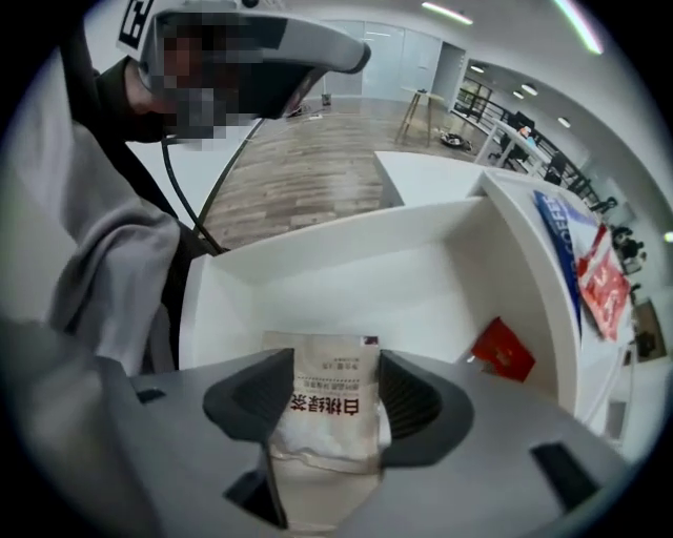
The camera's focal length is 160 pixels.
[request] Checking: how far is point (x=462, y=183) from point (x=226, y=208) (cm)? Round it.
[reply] 168
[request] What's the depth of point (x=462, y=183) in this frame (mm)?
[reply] 201
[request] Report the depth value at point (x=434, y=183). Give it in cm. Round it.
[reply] 19
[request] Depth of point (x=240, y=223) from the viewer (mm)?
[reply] 1155
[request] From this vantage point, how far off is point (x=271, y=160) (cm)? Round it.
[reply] 153
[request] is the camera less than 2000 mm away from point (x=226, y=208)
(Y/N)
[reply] Y
